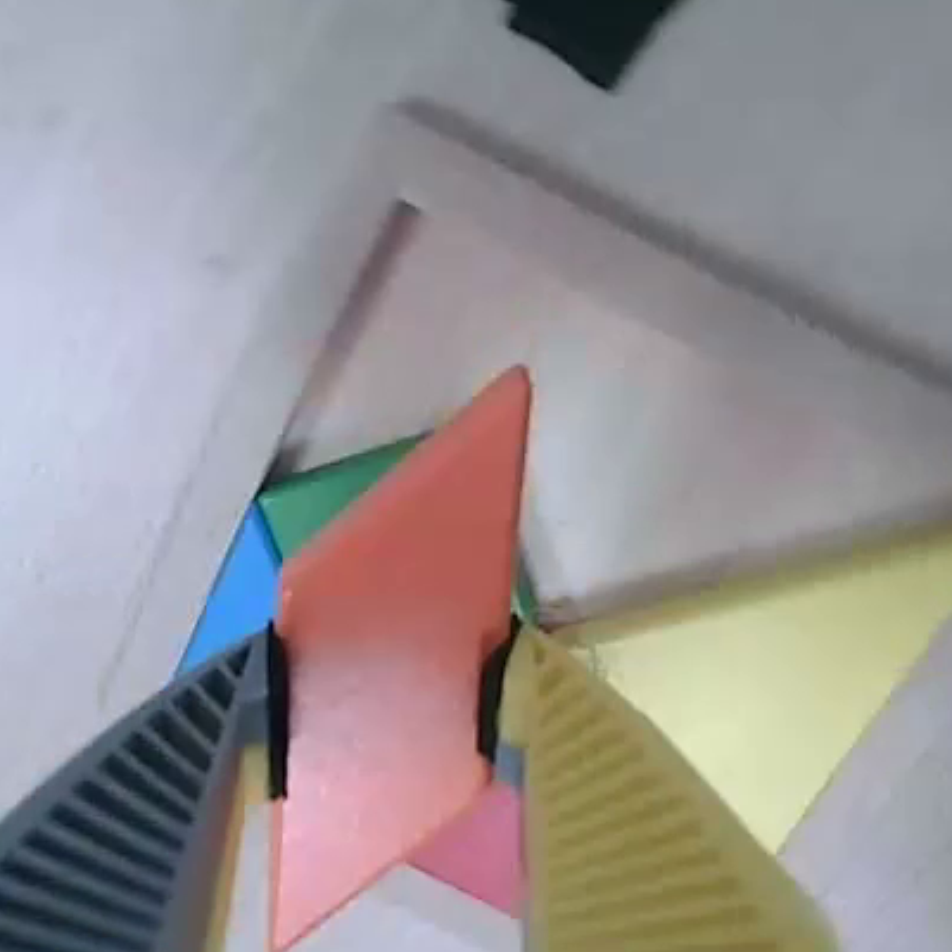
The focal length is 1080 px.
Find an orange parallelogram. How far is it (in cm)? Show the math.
Pixel: (411, 580)
Edge pixels: (285, 648), (483, 670)
Size in pixels = √((483 − 285)² + (670 − 648)²) = 199 px
Real size ≈ 2.3 cm
Depth = focal length × real size ÷ size in pixels = 1080 × 2.3 ÷ 199 = 12.5 cm
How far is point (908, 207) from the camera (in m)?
0.15
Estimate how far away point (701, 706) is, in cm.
17.2
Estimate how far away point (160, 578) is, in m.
0.19
